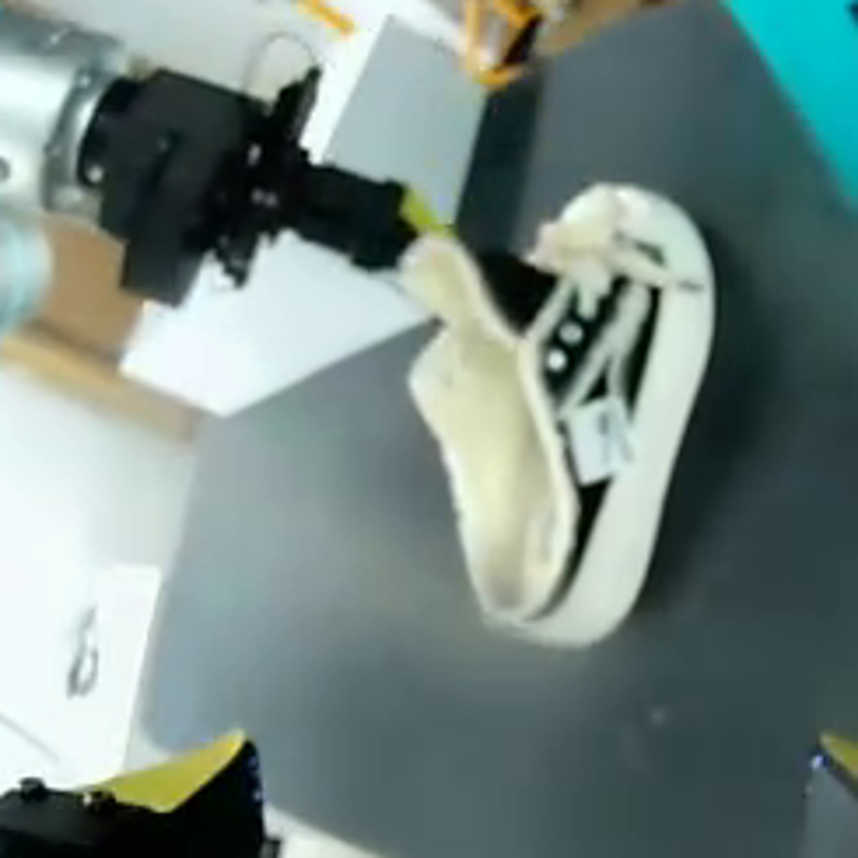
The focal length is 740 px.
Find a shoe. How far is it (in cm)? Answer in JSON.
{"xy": [555, 390], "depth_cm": 32.1}
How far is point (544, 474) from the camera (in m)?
0.345
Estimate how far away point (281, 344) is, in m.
0.617
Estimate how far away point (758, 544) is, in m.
0.324
